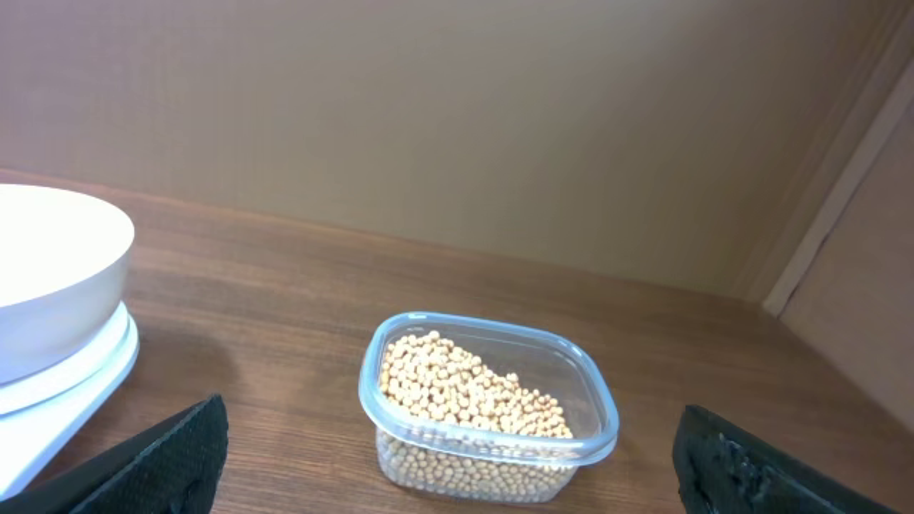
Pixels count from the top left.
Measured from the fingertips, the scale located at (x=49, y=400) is 0.292 m away.
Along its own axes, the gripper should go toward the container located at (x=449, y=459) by 0.002 m to the left and 0.142 m down.
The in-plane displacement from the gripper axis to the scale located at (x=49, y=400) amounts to 0.234 m to the left and 0.115 m down.
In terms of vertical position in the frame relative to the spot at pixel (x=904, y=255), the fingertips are further down.
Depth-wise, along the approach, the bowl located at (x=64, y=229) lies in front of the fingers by 0.236 m.
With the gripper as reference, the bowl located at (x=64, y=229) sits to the left.
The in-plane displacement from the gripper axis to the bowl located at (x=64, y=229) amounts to 0.282 m to the left and 0.049 m down.
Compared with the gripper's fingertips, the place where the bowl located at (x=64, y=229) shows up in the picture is higher.
